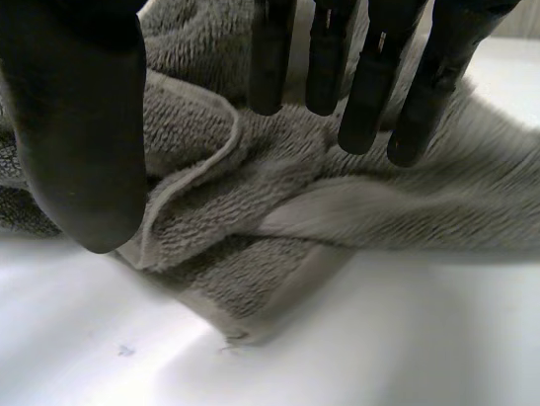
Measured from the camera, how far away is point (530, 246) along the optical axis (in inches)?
10.29

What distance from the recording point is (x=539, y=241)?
260 millimetres

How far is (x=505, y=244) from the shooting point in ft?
0.864

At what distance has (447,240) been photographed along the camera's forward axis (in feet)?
0.885

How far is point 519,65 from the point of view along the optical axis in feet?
1.708

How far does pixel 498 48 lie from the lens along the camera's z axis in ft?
1.912
